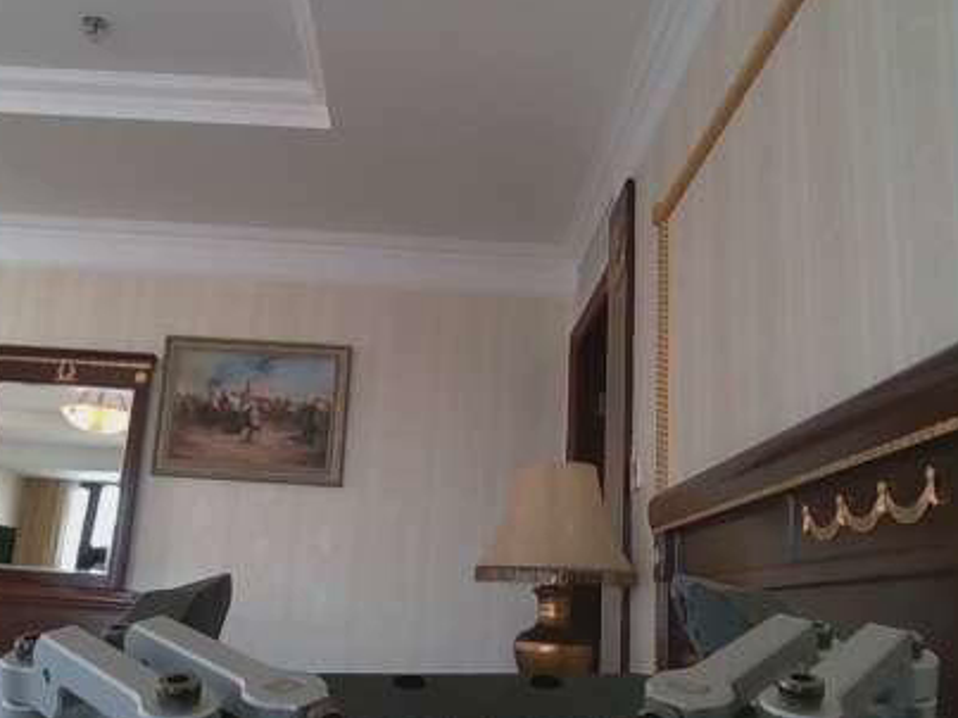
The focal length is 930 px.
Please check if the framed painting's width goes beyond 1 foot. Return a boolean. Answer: True
